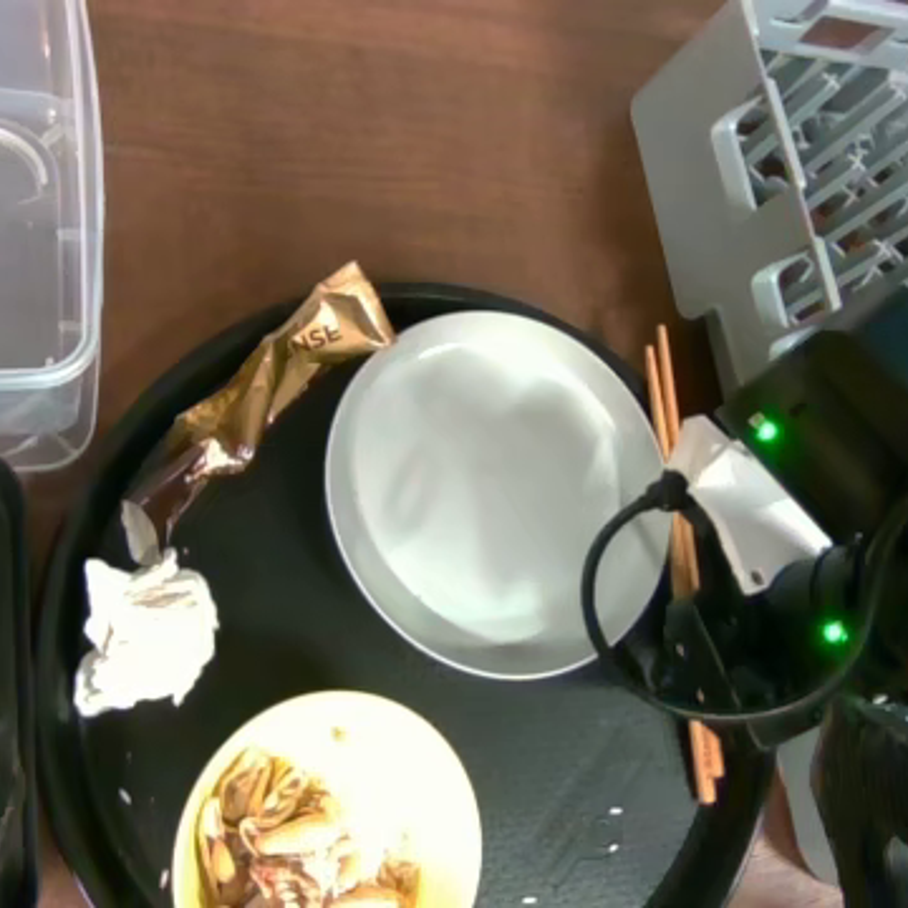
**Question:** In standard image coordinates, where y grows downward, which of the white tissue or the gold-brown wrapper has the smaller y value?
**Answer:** the gold-brown wrapper

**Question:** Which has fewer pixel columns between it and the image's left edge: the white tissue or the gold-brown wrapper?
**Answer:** the white tissue

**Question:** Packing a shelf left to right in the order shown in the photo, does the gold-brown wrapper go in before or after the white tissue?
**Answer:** after

